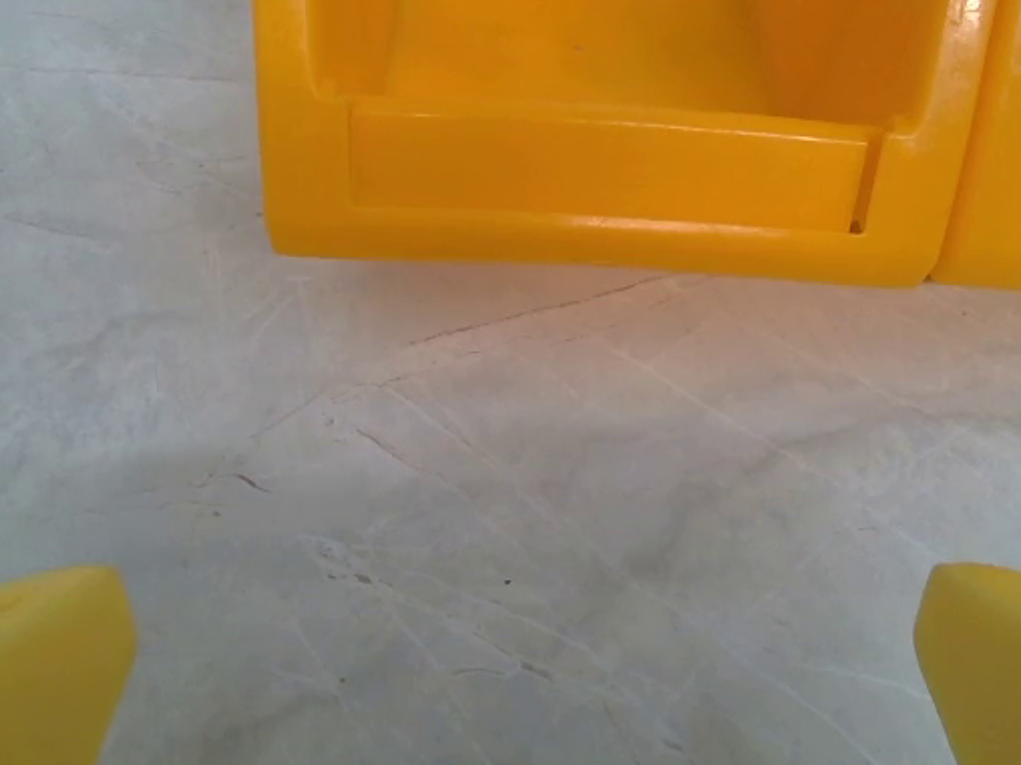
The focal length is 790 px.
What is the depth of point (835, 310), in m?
0.17
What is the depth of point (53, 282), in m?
0.16
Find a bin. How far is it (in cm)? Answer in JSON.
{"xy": [630, 47], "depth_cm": 21.1}
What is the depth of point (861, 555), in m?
0.14
